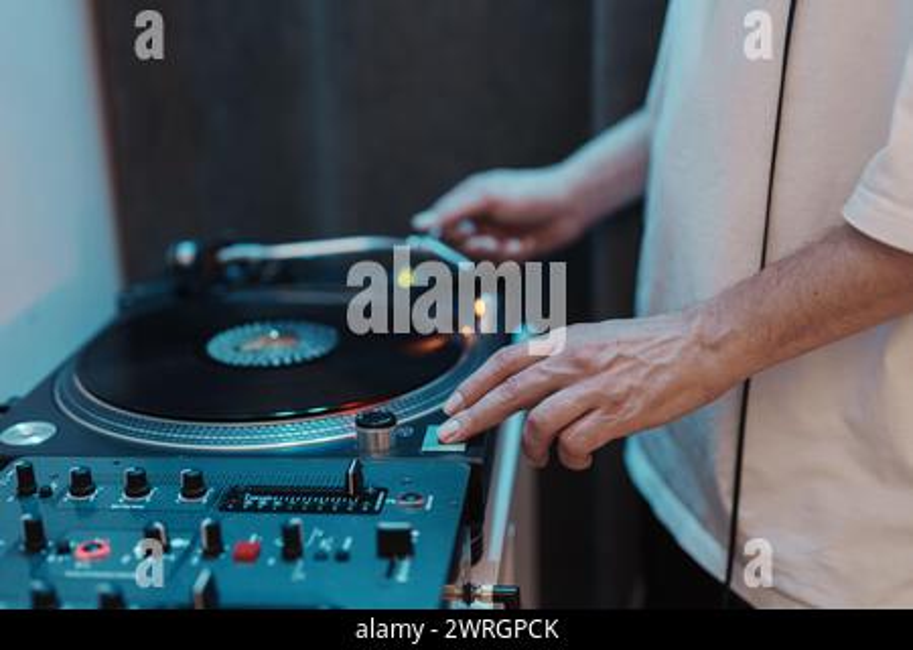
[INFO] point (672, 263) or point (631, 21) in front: point (672, 263)
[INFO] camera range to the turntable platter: 1.31 m
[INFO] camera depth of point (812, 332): 1.15 m
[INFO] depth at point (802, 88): 1.21 m
